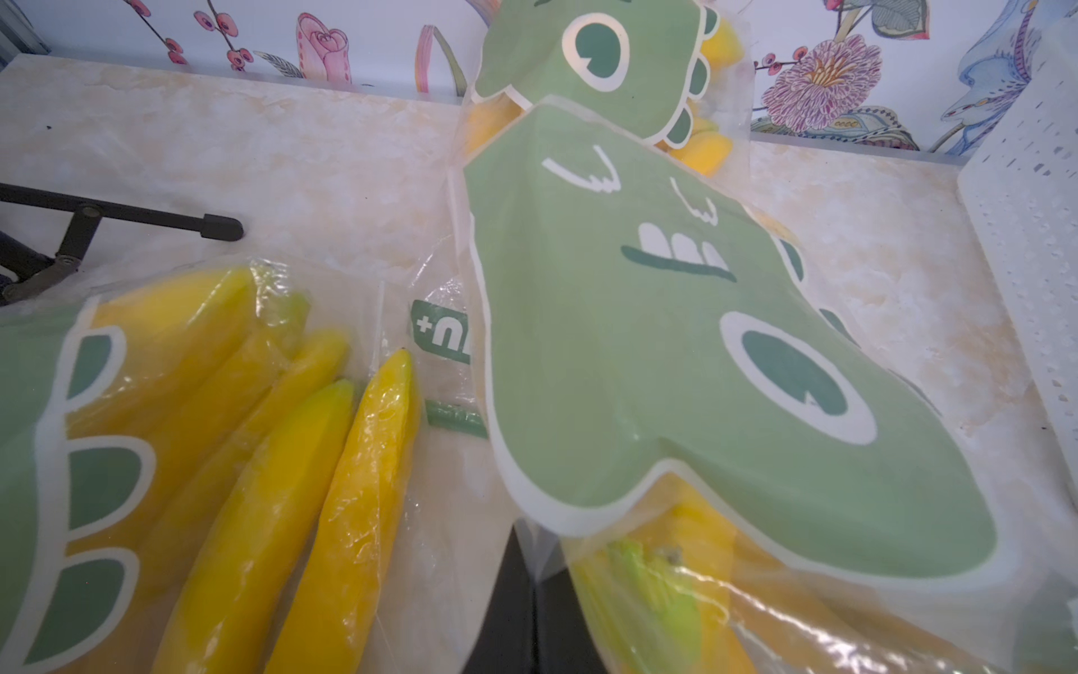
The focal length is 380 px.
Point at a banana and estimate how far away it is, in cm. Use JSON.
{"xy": [331, 616], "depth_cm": 15.1}
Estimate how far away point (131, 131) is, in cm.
29.4
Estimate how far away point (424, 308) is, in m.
0.21
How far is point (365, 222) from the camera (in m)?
0.28
